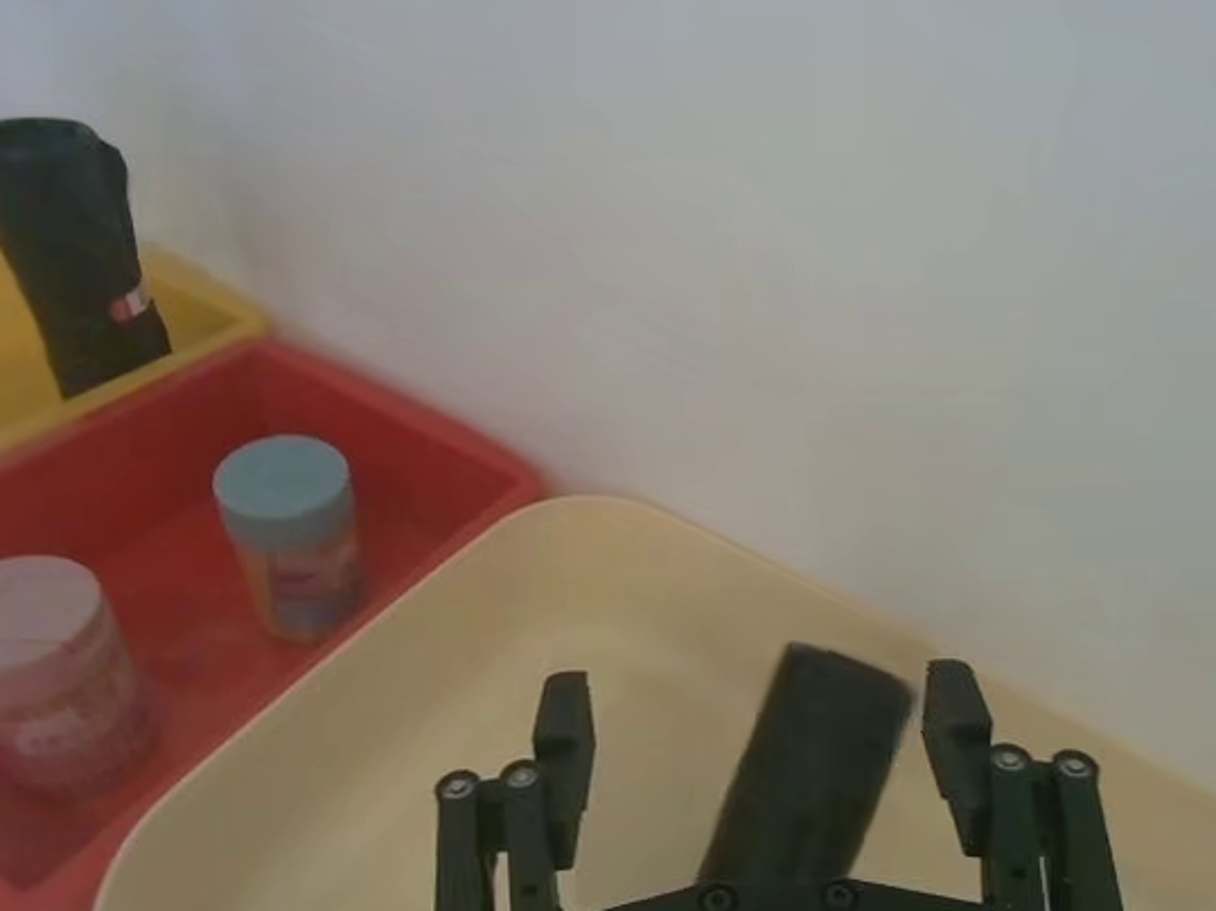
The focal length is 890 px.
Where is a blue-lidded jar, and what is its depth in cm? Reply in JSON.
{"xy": [280, 488], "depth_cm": 33.8}
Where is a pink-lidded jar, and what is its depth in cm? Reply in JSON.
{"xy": [75, 724], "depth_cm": 29.5}
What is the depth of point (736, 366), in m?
0.329
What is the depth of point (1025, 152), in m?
0.237
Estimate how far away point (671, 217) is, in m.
0.307
